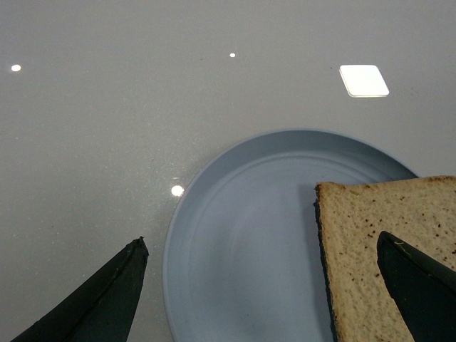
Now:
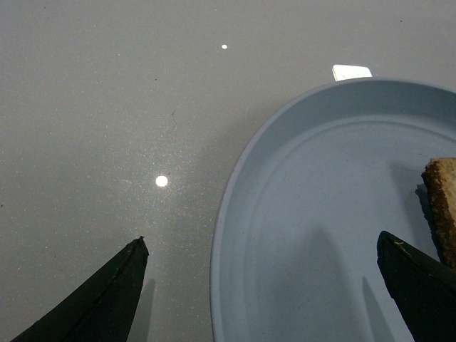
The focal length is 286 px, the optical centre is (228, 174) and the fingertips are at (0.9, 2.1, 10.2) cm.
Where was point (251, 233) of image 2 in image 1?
[195, 238]
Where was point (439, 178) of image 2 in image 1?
[317, 196]
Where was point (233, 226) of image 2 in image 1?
[181, 235]
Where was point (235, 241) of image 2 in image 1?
[183, 244]
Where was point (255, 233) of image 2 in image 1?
[198, 238]
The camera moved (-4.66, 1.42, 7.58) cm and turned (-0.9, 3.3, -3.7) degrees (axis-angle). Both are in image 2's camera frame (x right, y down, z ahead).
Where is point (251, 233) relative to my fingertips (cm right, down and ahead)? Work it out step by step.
Match in image 1: (195, 238)
Lens distortion: small
With the camera's turn undone = (195, 238) rotated by (0.9, -3.3, 3.7) degrees = (174, 231)
Parallax in x = 174 - 251 = -77 px
Pixels from centre = 174 - 228 = -54 px
Depth = (focal length * move right - pixels from centre * move ahead) / parallax = (286 * (-4.66) - (-54) * 7.58) / (-77) = (-1332.76 - (-409.32)) / (-77) = -923.44 / (-77) = 12.0 cm
Right of the camera = (x - centre x) * depth / focal length = (251 - 228) * 12.0 / 286 = 1.0 cm
Down from the camera = (y - centre y) * depth / focal length = (233 - 174) * 12.0 / 286 = 2.5 cm
From the fingertips = (right, down, depth) - fingertips = (1.0, 2.5, 12.0) - (0.9, 2.1, 10.2) = (0.1, 0.4, 1.8) cm
Is that point where the fingertips would close? maybe
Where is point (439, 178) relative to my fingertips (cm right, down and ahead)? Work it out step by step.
Match in image 1: (317, 196)
Lens distortion: small
With the camera's turn undone = (317, 196) rotated by (0.9, -3.3, 3.7) degrees = (298, 196)
Parallax in x = 298 - 439 = -141 px
Pixels from centre = 298 - 228 = 70 px
Depth = (focal length * move right - pixels from centre * move ahead) / parallax = (286 * (-4.66) - 70 * 7.58) / (-141) = (-1332.76 - 530.6) / (-141) = -1863.36 / (-141) = 13.2 cm
Right of the camera ≈ 9.9 cm
Down from the camera ≈ 0.2 cm
From the fingertips = (right, down, depth) - fingertips = (9.9, 0.2, 13.2) - (0.9, 2.1, 10.2) = (9.0, -1.9, 3.0) cm
Is that point where the fingertips would close? no
